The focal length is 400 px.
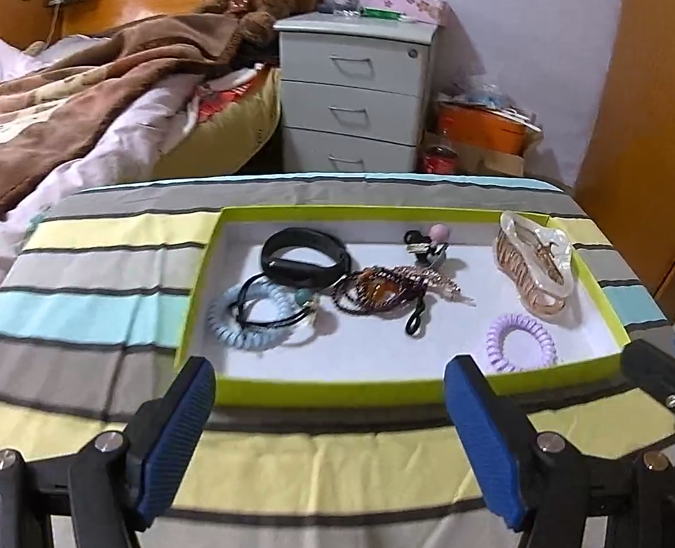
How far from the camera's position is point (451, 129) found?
111.1 cm

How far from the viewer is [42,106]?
0.78 m

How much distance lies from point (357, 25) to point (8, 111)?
105.9cm

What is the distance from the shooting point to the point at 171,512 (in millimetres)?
156

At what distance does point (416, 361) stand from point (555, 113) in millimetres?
1347

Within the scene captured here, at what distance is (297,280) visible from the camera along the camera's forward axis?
0.875 feet

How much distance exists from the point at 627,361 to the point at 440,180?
0.974 ft

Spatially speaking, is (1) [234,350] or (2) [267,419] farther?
(1) [234,350]

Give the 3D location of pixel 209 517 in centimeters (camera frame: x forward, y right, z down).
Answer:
(15.7, -6.1, 11.8)

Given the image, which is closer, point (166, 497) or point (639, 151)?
point (166, 497)

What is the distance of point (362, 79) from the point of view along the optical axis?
0.90 meters

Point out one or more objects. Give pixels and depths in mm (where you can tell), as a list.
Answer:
- shallow lime-edged tray (334, 389): 189 mm
- black band (305, 259)
- small pink-bobble clip (427, 243): 287 mm
- lilac coil tie (522, 341)
- striped cloth (302, 465): 183 mm
- pale blue coil tie (251, 342)

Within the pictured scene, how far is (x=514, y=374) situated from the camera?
0.628 ft

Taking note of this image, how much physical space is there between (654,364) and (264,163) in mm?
1165

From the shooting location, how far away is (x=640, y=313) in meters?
0.27

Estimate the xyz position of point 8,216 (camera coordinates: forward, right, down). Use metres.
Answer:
(0.414, -0.467, -0.077)

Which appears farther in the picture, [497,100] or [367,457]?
[497,100]

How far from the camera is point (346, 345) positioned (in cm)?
23.8
